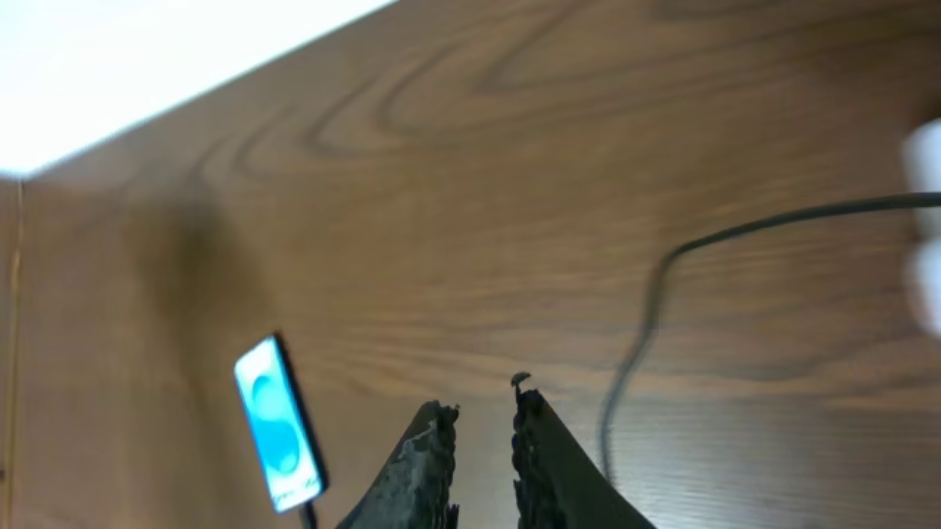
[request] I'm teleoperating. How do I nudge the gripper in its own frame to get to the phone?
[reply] 16.1cm left, then 29.6cm down, then 24.8cm forward
